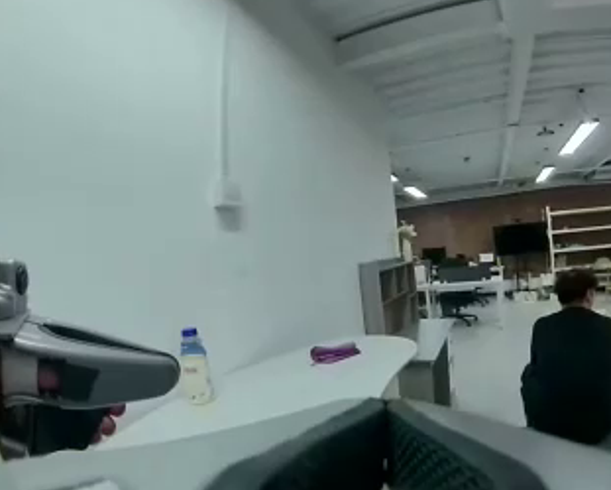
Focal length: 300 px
Given 59 cm, is the spot at pixel (201, 390) nearer the camera than that?
1. No
2. Yes
-> 1
What distance separates the spot at pixel (490, 298) from the spot at pixel (201, 390)?
1. 911.3 cm
2. 626.6 cm
-> 2
Tell me if the spot at pixel (374, 282) is nearer to the camera than 100 cm.
1. No
2. Yes
-> 1
